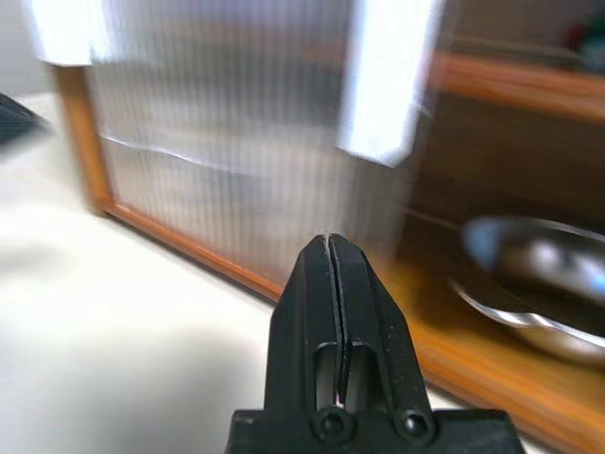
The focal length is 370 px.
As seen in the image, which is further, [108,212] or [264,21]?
[108,212]

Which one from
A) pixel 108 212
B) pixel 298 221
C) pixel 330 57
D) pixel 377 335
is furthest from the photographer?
pixel 108 212

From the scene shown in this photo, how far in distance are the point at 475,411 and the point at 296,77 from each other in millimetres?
151

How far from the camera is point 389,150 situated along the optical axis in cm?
16.1

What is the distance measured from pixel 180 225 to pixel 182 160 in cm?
5.8

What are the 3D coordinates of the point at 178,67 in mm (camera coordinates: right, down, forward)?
(-68, -90, 211)

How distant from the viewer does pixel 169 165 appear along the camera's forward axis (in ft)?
0.84

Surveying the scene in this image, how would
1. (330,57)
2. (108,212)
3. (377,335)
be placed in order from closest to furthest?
(377,335) → (330,57) → (108,212)

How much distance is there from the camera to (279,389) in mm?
65

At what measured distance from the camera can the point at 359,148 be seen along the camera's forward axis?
0.542 ft

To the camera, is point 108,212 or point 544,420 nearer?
point 544,420

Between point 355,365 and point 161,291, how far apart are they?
0.23 m

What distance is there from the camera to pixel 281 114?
0.18 metres

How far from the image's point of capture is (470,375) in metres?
0.20

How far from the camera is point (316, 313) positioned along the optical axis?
0.07m

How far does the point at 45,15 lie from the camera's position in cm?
22.3

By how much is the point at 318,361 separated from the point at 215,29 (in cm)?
17.3

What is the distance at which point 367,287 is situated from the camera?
3.16 inches

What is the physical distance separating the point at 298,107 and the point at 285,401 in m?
0.14

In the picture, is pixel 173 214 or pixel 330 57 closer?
pixel 330 57

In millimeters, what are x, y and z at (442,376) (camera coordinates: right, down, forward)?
(82, 85, 210)

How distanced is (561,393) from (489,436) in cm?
17.3

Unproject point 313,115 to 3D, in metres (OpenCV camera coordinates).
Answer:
(0.007, -0.052, 0.175)
